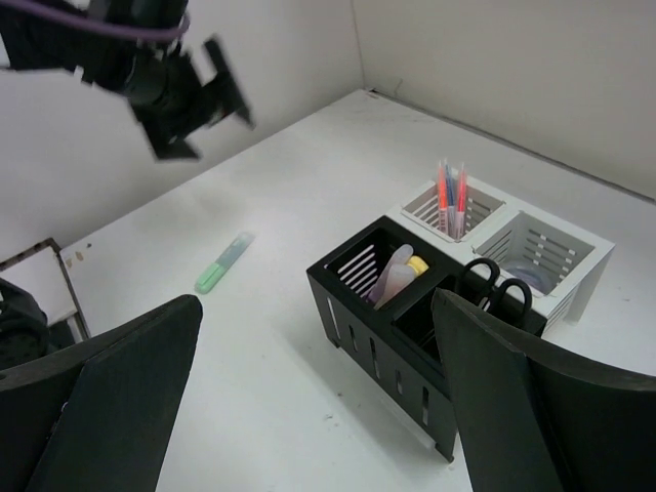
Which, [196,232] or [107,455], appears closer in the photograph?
[107,455]

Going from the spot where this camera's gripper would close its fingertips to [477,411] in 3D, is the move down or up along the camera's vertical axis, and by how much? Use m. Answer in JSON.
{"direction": "down", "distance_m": 0.024}

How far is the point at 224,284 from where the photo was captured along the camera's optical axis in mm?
579

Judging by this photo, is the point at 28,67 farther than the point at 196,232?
No

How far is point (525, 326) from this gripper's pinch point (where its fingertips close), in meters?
0.235

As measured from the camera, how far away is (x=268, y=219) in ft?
2.165

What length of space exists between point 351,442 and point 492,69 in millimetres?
611

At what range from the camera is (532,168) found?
25.11 inches

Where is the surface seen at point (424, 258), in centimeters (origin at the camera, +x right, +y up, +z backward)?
(8.9, -0.9, -38.2)

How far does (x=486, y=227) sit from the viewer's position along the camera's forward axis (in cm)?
39.5

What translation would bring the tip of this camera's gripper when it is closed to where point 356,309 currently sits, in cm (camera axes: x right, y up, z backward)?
(2.8, -3.4, -20.7)

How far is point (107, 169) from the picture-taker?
72.0 centimetres

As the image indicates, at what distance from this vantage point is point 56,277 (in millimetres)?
645

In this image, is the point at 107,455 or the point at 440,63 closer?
the point at 107,455

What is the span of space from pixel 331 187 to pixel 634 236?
436 millimetres

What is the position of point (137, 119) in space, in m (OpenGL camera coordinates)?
(-0.233, 0.157, -0.488)

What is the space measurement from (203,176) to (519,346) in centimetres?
76.5

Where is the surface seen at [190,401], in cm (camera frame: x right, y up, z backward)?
(-16.0, -17.5, -46.2)

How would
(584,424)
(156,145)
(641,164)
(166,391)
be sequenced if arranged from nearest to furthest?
(584,424) → (166,391) → (156,145) → (641,164)

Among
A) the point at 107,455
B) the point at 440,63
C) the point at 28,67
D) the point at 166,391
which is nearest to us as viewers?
the point at 107,455

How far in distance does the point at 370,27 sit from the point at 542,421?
0.918 metres

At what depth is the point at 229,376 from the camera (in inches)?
18.72

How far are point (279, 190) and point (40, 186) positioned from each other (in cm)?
39.8

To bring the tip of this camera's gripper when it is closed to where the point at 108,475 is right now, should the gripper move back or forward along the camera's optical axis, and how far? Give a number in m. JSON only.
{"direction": "back", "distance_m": 0.061}

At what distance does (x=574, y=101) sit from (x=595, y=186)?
12.7 cm

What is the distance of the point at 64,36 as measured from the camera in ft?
1.063

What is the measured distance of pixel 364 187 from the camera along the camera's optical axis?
67.6 centimetres
